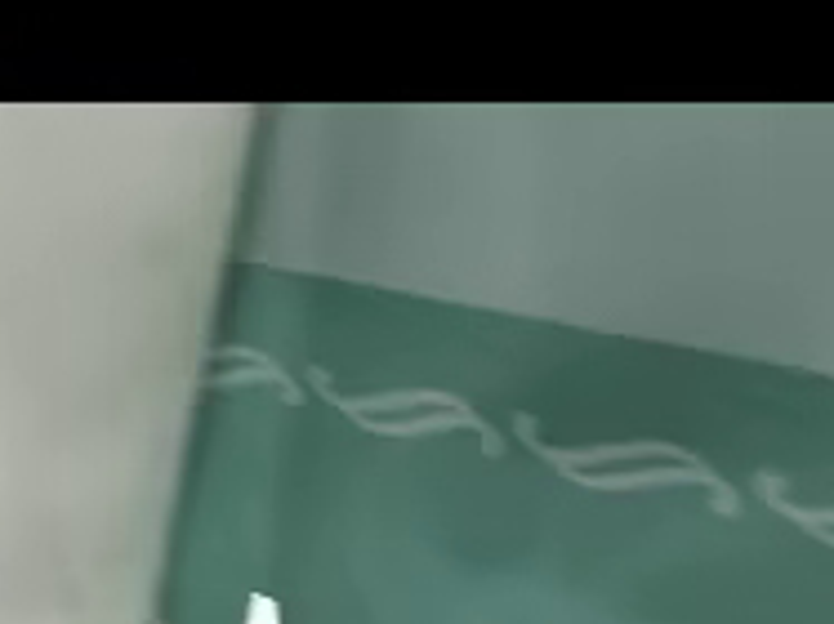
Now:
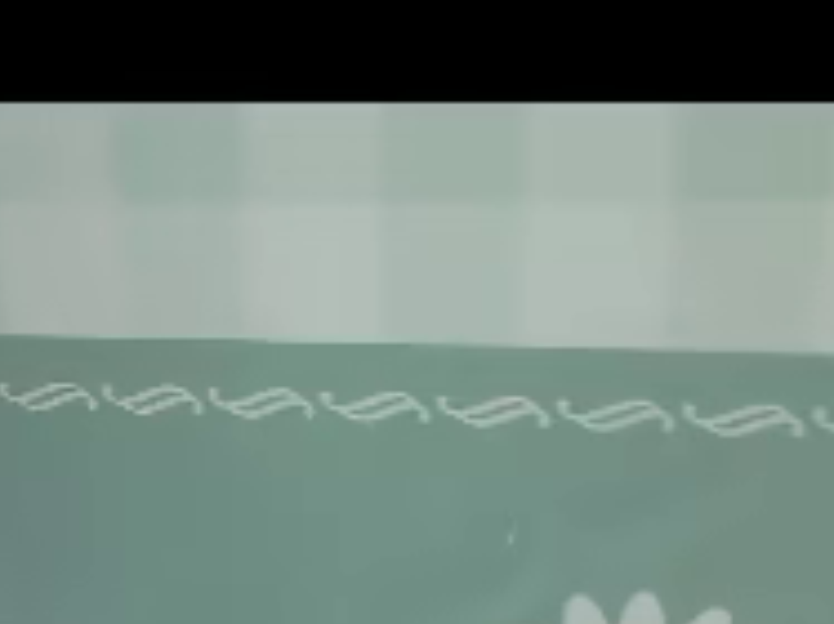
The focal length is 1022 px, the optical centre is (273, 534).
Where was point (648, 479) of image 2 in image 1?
out of view
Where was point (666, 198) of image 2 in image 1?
out of view
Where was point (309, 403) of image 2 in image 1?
out of view
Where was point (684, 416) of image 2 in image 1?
out of view
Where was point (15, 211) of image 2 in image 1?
out of view
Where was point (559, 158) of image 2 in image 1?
out of view
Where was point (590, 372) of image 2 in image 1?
out of view
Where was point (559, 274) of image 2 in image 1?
out of view
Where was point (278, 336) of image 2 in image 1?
out of view
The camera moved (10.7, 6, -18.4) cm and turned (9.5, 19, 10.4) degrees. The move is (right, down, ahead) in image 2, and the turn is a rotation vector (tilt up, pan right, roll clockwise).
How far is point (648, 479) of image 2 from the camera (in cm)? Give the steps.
Same point in image 1: out of view, so can't triangulate
Depth ≈ 31.3 cm
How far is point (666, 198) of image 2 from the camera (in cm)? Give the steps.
Same point in image 1: out of view, so can't triangulate
Depth ≈ 28.9 cm
